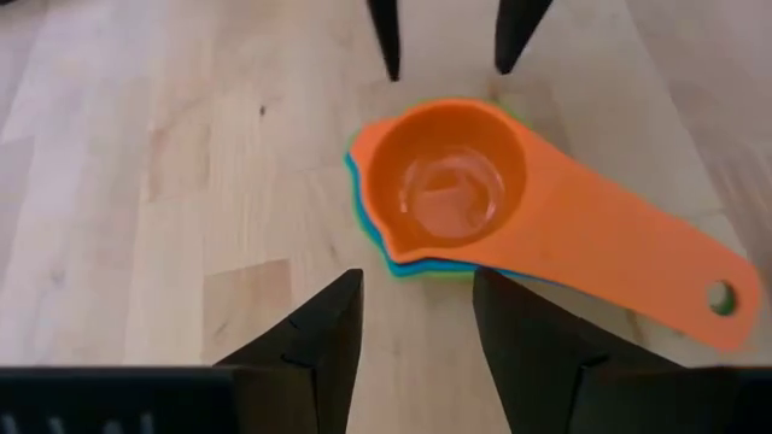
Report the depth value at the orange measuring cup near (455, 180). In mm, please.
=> 160 millimetres
